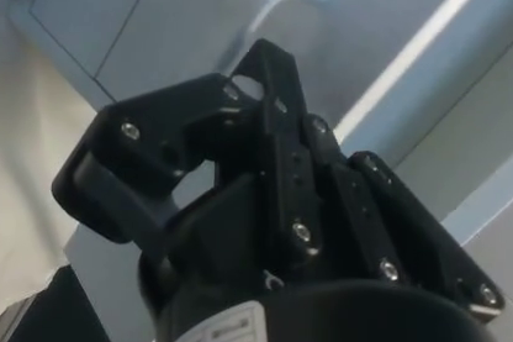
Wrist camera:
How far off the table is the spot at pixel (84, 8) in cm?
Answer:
Relative to the table, the height of the spot at pixel (84, 8) is 6.0 centimetres.
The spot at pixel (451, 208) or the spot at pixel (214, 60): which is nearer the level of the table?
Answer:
The one that's lower is the spot at pixel (214, 60).
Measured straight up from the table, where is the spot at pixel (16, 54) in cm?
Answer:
The spot at pixel (16, 54) is 0.0 centimetres above the table.
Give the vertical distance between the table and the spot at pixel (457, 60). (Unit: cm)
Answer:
Measured up from the table, the spot at pixel (457, 60) is at 27.6 centimetres.
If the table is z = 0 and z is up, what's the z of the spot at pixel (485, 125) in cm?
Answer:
Measured up from the table, the spot at pixel (485, 125) is at 30.8 centimetres.
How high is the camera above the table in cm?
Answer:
The camera is 34.3 centimetres above the table.
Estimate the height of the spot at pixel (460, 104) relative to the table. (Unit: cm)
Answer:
Relative to the table, the height of the spot at pixel (460, 104) is 29.1 centimetres.
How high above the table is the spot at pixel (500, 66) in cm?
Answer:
Relative to the table, the height of the spot at pixel (500, 66) is 29.3 centimetres.
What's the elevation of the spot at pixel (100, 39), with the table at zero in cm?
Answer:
Measured up from the table, the spot at pixel (100, 39) is at 8.3 centimetres.
